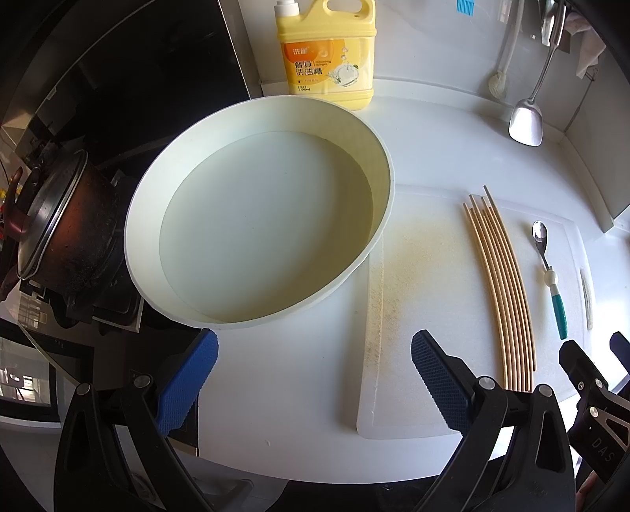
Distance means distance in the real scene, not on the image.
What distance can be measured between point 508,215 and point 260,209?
0.31 m

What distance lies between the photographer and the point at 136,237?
0.696 ft

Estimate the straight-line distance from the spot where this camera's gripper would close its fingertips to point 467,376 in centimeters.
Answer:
8.5

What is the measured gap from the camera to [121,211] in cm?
24.1

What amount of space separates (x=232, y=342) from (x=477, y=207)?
1.030 feet

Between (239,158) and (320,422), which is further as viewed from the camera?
(239,158)

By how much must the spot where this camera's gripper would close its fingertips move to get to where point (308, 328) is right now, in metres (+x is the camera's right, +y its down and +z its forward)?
(-0.006, 0.027, 0.092)

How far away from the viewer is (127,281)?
0.26 meters

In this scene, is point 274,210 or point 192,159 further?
point 192,159

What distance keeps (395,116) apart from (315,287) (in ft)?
1.04

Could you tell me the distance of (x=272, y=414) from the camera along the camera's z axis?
0.19 m

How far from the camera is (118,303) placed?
254 mm

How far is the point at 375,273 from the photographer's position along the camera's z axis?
0.23 meters

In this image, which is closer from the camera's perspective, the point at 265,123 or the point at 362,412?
the point at 362,412

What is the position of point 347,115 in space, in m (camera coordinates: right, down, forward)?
(0.036, -0.164, 0.232)

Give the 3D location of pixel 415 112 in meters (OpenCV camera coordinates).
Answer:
(0.175, -0.260, 0.334)

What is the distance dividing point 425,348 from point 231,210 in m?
0.24

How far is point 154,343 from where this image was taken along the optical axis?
232 millimetres

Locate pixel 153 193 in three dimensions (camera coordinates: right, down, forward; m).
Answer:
(-0.203, -0.087, 0.246)

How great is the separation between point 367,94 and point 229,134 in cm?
22.4

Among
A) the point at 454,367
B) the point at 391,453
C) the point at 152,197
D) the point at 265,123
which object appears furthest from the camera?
the point at 265,123

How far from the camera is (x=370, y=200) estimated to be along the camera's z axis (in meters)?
0.24

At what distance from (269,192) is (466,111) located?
422mm

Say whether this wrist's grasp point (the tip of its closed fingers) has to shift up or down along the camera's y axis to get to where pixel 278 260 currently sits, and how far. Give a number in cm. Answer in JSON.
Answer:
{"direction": "up", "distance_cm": 3.7}

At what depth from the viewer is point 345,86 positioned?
0.29 m

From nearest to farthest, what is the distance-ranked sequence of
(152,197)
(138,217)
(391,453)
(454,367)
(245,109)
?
(454,367) < (391,453) < (138,217) < (152,197) < (245,109)

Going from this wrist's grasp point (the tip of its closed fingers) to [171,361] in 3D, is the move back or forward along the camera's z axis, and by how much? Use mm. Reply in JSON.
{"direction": "back", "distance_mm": 54}
